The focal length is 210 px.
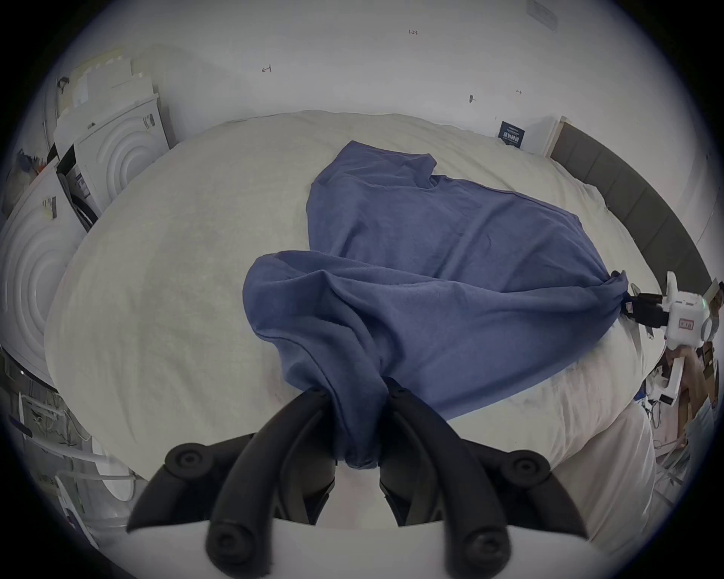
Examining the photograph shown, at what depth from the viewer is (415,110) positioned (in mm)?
760

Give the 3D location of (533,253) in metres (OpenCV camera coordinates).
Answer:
(0.239, -0.052, 0.236)

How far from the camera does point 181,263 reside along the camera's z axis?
202 millimetres

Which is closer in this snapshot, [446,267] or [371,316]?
[371,316]

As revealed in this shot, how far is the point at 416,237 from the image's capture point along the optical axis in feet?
0.736

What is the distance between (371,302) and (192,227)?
28.7cm

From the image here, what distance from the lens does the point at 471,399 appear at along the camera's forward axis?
0.145 m

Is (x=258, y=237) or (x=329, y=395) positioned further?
(x=258, y=237)

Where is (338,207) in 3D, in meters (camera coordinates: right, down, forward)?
(-0.029, -0.096, 0.236)

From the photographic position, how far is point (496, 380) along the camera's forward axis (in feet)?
0.500

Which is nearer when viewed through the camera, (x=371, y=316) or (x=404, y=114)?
(x=371, y=316)

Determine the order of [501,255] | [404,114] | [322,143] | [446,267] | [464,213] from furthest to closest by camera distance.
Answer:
[404,114]
[322,143]
[464,213]
[501,255]
[446,267]

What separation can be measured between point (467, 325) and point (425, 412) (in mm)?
119

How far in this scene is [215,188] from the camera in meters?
0.296

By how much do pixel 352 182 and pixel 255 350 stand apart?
0.233 meters

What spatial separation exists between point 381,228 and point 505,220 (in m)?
0.208

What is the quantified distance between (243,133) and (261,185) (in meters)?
0.479

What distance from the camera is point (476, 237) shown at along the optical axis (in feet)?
0.764

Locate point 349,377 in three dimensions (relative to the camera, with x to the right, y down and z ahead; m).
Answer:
(-0.006, 0.041, 0.095)

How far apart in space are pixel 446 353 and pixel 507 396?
7.7 cm

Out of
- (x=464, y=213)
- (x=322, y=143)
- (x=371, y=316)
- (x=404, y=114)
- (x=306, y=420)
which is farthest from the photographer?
(x=404, y=114)

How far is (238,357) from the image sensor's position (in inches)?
6.06

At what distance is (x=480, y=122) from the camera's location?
30.51 inches
